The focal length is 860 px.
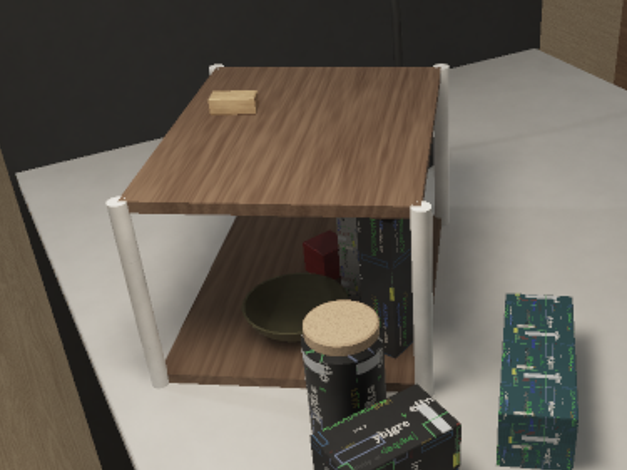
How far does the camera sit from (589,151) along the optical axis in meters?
1.38

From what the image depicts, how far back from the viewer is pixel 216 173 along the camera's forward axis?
893mm

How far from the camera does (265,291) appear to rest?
104.6 cm

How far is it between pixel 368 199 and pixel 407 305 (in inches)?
6.64

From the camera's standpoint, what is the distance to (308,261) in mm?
1106

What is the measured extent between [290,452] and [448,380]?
195mm

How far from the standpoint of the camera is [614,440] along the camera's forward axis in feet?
2.73

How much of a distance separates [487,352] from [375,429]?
9.84 inches

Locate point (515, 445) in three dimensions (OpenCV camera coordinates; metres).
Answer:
(0.192, 0.200, 0.798)

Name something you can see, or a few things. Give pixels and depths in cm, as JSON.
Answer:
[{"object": "block", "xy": [323, 255], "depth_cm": 106.9}, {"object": "box", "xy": [537, 383], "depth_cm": 81.2}, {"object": "bowl", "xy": [288, 303], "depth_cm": 105.1}]

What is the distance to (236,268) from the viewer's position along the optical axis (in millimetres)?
1141

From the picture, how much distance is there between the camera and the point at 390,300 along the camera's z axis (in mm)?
913

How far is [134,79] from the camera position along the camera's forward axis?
58.48 inches

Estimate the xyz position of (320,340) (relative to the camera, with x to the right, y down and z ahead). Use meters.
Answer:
(0.006, 0.097, 0.789)
